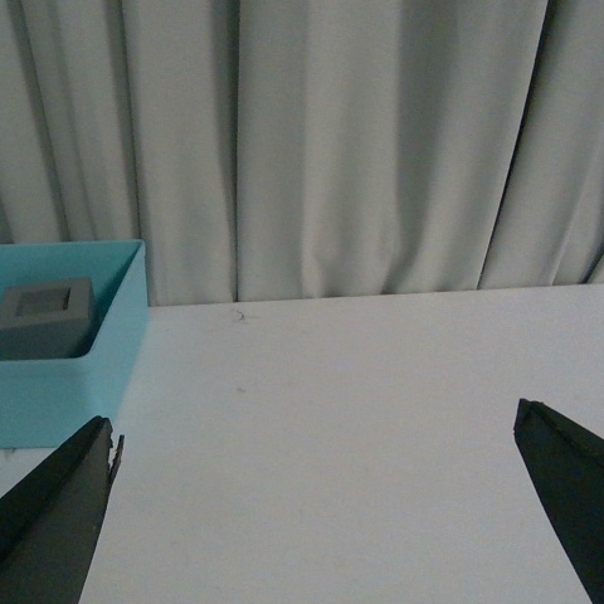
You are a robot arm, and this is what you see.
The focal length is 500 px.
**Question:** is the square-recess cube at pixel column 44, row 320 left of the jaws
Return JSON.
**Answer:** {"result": true}

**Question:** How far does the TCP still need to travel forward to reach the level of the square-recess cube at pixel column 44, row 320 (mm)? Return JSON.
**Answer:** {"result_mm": 334}

